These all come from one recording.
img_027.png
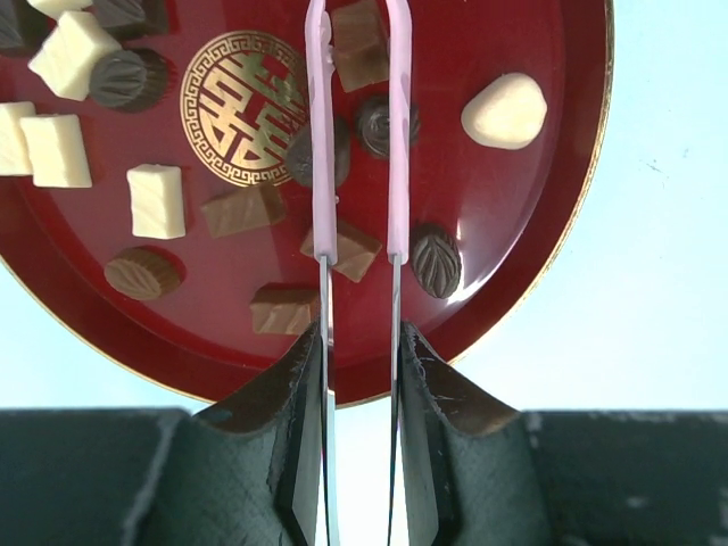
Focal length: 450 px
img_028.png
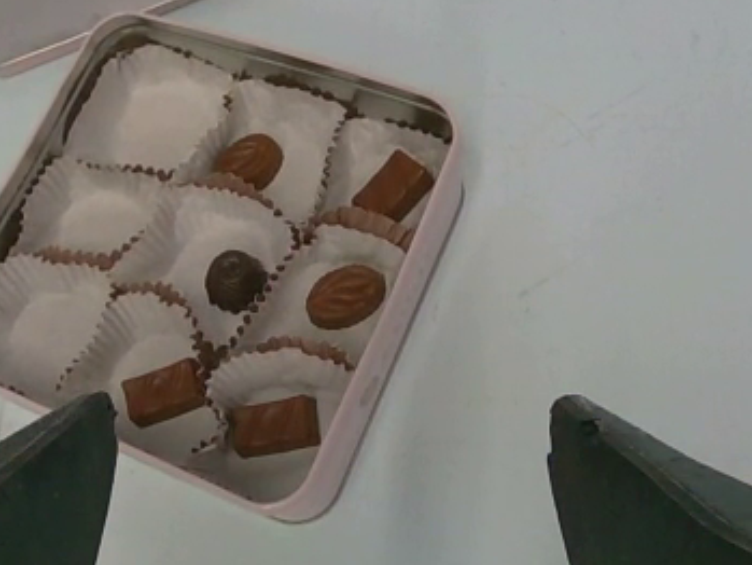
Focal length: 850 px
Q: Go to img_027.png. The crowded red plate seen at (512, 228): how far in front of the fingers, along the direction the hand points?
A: 7.1 centimetres
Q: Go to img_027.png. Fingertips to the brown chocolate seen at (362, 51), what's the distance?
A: 11.5 centimetres
